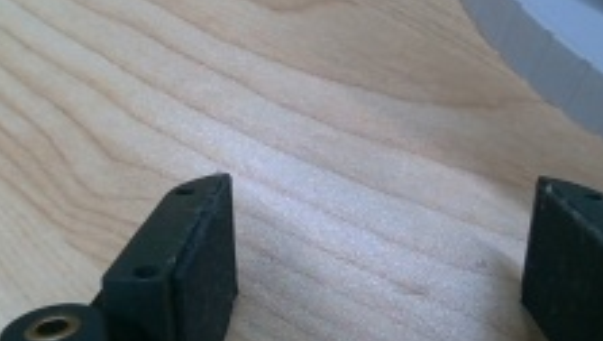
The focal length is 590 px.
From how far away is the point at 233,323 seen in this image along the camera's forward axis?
0.104 metres

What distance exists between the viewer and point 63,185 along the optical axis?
0.121 meters

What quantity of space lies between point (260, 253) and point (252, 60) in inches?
1.90

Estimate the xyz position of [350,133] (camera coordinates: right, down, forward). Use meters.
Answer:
(0.011, -0.008, 0.125)

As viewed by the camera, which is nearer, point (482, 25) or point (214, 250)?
point (214, 250)

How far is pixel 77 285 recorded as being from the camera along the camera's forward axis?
109 millimetres

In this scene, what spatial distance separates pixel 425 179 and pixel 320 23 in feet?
0.161

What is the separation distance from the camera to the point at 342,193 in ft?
0.384

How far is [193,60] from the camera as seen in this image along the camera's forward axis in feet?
0.451

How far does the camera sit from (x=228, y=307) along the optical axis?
10.2 cm

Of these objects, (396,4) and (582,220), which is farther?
(396,4)

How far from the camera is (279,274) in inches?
4.26

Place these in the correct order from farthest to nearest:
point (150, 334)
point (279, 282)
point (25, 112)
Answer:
point (25, 112) → point (279, 282) → point (150, 334)

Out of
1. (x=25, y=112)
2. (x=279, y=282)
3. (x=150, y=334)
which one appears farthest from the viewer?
(x=25, y=112)

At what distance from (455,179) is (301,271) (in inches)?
1.44

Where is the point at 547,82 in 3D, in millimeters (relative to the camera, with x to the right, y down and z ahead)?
(53, -19, 125)

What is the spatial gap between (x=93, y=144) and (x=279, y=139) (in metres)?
0.039

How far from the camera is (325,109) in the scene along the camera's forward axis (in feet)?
0.422

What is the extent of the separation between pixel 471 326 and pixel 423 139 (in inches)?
1.60

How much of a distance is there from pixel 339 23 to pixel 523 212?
0.063 m

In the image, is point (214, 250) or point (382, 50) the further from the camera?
point (382, 50)

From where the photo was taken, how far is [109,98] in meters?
0.132

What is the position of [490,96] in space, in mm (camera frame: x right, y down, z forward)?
(42, -16, 129)
